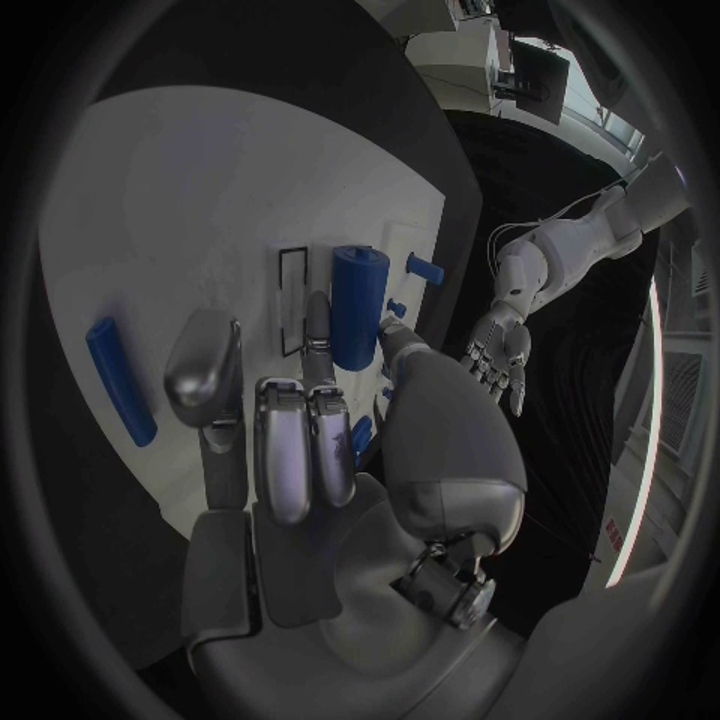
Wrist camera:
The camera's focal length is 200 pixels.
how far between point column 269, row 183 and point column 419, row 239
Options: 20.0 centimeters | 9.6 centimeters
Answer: 20.0 centimeters
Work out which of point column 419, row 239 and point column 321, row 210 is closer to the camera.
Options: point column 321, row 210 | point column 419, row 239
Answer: point column 321, row 210
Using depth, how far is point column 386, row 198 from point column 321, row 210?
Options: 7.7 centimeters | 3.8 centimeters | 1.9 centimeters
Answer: 7.7 centimeters
